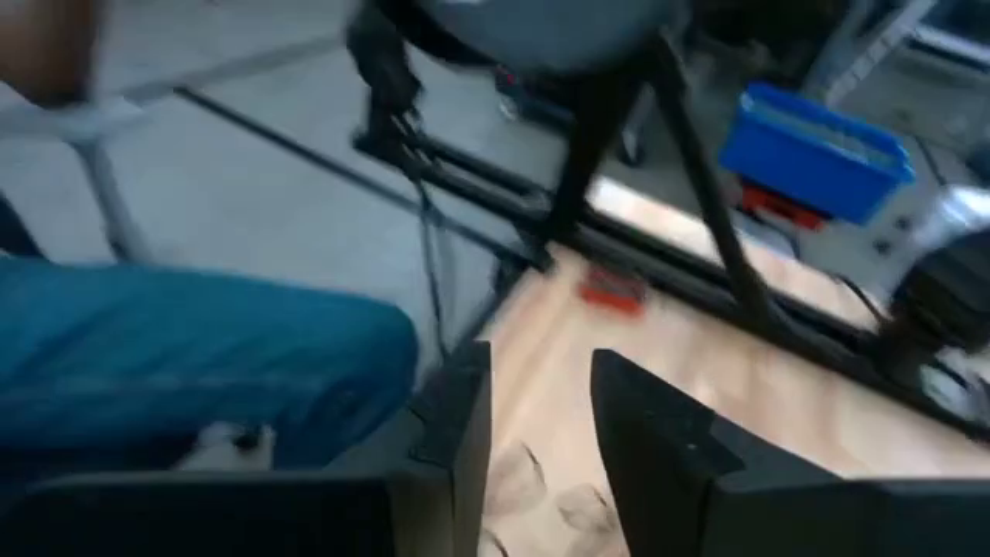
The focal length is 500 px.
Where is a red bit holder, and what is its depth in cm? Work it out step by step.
Pixel: (610, 288)
Edges: (584, 280), (645, 299)
Size in the image = sqrt((645 - 584)^2 + (299 - 280)^2) = 64 px
Physical size ≈ 6.3 cm
Depth = focal length * physical size / size in the image = 500 * 6.3 / 64 = 49.2 cm
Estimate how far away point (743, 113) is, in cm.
166.6
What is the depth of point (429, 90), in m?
2.490
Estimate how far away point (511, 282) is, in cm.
50.2
